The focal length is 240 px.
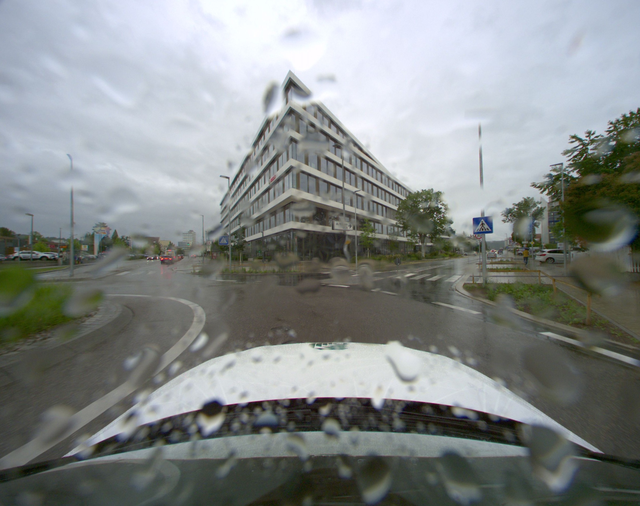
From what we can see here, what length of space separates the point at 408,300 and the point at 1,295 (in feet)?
35.2

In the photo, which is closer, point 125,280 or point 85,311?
point 85,311

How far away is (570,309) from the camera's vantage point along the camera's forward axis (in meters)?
6.14

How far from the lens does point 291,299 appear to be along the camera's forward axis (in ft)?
26.1

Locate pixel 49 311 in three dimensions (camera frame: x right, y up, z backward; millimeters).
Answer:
(-4932, -1059, -4298)

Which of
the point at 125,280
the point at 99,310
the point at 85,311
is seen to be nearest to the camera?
the point at 85,311

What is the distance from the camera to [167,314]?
5.96 metres

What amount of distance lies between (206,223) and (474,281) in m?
19.3

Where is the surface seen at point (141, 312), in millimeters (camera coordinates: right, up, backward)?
(-4785, -1572, -6258)

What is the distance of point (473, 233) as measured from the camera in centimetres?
1066

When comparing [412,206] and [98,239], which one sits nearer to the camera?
[412,206]

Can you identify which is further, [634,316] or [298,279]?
[298,279]

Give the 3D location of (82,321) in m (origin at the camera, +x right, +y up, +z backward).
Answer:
(-4.85, -1.37, -4.80)

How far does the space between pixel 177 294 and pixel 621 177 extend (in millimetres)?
18867

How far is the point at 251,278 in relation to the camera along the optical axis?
20959mm

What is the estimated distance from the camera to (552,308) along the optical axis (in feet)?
20.7

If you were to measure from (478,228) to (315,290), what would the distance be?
7.67 meters

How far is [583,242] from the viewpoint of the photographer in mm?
13792

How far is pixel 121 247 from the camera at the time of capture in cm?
7340

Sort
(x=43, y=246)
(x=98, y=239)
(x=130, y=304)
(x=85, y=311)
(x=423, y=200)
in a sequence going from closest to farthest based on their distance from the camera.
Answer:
(x=85, y=311) < (x=130, y=304) < (x=423, y=200) < (x=98, y=239) < (x=43, y=246)

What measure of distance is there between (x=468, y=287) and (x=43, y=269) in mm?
42214

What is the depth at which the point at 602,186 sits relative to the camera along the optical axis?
10.6 m

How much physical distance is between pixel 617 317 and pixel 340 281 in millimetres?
9664
